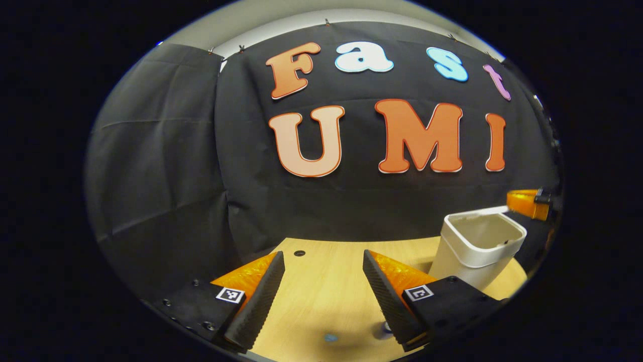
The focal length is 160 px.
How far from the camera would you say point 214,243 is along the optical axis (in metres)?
0.57

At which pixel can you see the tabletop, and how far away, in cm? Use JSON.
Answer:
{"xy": [322, 281], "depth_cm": 38.7}

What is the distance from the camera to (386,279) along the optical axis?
0.302ft

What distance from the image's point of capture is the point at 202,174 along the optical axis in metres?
0.56

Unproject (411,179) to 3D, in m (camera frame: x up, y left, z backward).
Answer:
(0.019, -0.321, -0.508)

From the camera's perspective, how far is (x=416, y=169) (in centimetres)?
49.3

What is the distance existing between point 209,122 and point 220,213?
50.1 cm

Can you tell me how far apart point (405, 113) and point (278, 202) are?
63.8cm

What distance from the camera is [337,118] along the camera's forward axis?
1.675 feet

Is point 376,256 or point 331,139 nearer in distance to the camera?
point 376,256

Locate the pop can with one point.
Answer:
(386, 328)

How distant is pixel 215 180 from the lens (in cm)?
62.7

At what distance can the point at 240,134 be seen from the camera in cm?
62.4

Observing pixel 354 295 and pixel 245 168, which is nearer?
pixel 354 295

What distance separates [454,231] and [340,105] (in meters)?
0.54

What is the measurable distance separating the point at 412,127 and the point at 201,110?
0.89 metres

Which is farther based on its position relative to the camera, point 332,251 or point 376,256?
point 332,251

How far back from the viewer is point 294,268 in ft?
1.52

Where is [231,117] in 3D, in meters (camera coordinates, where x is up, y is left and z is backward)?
(0.349, 0.417, -0.601)
